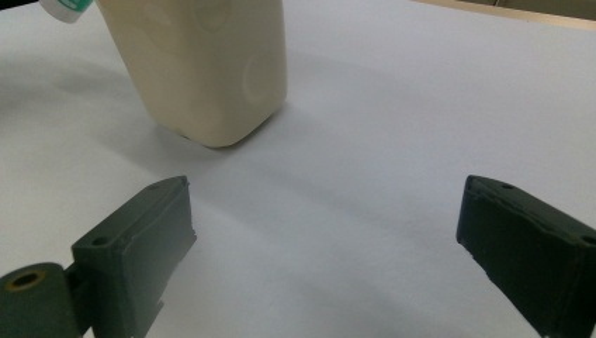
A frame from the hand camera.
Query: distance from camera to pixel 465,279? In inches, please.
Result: 5.2 in
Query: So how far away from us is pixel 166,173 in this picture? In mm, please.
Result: 185 mm
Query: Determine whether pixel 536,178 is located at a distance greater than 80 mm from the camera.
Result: Yep
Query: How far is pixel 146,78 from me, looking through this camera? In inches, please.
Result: 6.9 in
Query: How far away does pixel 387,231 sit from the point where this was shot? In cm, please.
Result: 15.1 cm
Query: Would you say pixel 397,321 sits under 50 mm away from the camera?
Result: Nope
